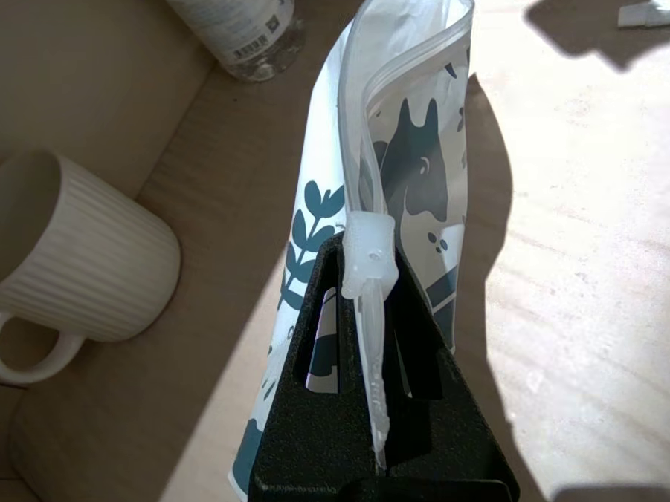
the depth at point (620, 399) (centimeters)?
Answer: 17.8 cm.
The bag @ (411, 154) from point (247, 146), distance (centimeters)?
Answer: 17.6 cm.
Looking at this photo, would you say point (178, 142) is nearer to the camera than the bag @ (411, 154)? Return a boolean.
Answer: False
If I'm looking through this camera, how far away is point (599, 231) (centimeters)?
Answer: 20.4 cm.
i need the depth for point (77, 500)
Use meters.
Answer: 0.245 m.
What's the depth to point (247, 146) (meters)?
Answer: 0.306 m.
